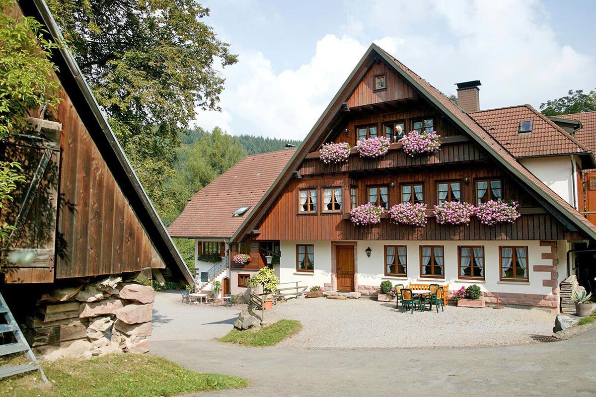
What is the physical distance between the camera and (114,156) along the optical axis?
27.2ft

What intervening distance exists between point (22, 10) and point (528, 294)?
56.7 ft

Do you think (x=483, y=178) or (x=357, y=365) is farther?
(x=483, y=178)

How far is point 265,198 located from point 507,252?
1057 centimetres

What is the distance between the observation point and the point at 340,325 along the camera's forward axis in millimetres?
16359

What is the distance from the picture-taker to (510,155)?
64.5ft

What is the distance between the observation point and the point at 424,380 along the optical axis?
908 centimetres

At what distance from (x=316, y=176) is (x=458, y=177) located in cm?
617

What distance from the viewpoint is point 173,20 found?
18.0 meters

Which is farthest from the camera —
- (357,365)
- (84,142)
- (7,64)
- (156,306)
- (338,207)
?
(156,306)

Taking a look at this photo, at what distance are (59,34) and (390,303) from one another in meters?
16.1

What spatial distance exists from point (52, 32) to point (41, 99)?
5.69ft

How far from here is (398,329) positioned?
15180mm

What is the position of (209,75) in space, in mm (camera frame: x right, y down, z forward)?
(-3443, -4764, 19438)

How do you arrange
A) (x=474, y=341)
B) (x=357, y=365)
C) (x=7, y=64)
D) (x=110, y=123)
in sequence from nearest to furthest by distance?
1. (x=7, y=64)
2. (x=357, y=365)
3. (x=474, y=341)
4. (x=110, y=123)

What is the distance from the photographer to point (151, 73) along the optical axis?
17859 millimetres

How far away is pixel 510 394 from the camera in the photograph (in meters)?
7.85

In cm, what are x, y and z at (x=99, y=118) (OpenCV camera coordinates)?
(-313, -126, 787)

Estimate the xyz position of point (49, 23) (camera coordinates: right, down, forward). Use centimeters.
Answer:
(-368, -259, 742)

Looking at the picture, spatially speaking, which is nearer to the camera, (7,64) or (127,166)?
(7,64)

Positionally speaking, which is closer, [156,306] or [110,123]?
[110,123]

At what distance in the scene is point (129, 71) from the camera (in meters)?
16.8

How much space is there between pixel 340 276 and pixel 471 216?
6786mm
